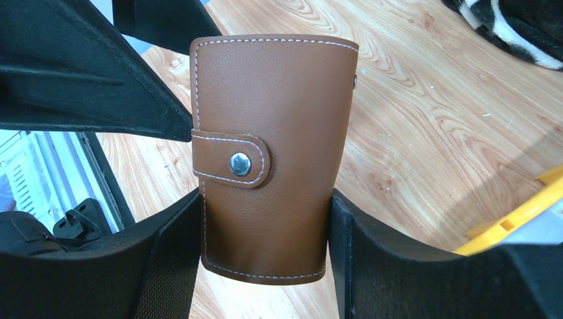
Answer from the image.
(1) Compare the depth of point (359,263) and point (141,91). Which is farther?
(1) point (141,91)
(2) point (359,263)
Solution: 1
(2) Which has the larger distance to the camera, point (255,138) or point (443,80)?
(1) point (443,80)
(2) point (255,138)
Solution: 1
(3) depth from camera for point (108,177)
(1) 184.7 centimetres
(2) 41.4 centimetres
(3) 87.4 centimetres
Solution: 2
